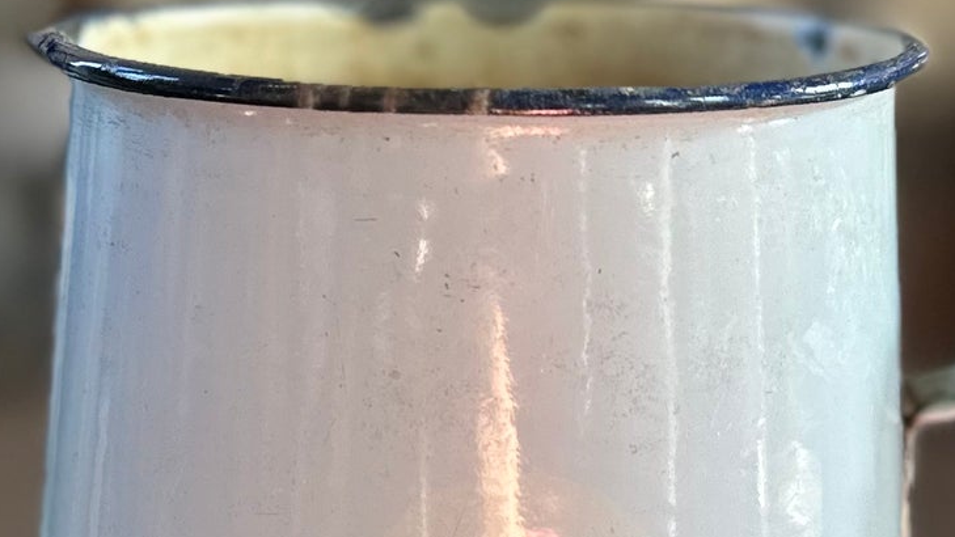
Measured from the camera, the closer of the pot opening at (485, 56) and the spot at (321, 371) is the spot at (321, 371).
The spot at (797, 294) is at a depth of 396 mm.
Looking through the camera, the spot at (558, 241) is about 383 mm away.
